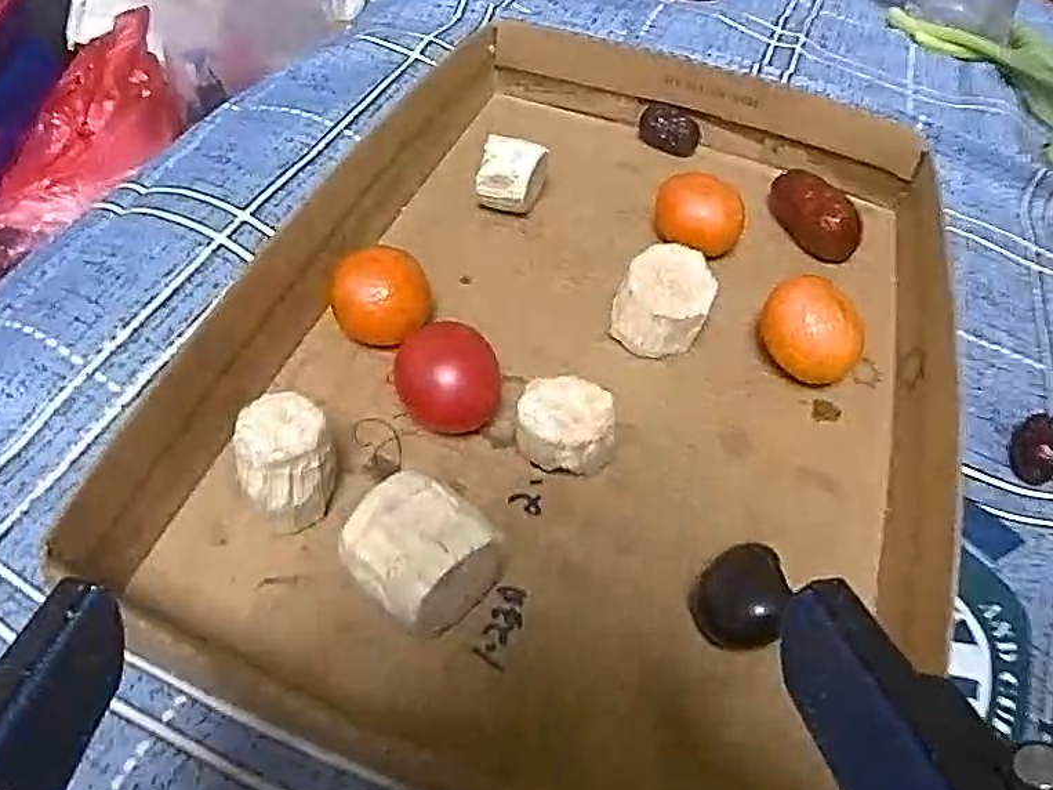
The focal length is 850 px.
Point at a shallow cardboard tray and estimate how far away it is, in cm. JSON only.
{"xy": [929, 381], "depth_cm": 24.1}
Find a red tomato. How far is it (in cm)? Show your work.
Position in the image: (446, 377)
Opposite edges: (447, 321), (447, 435)
Size in the image = 435 − 321 = 114 px
True size ≈ 3.2 cm
Depth = focal length × true size ÷ size in the image = 850 × 3.2 ÷ 114 = 23.9 cm
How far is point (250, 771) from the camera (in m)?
0.17
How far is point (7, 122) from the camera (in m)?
0.65
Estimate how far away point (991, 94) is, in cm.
42.1
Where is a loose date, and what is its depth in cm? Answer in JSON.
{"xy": [1037, 448], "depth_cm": 23.7}
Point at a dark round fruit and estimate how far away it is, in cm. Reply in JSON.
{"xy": [739, 594], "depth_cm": 19.3}
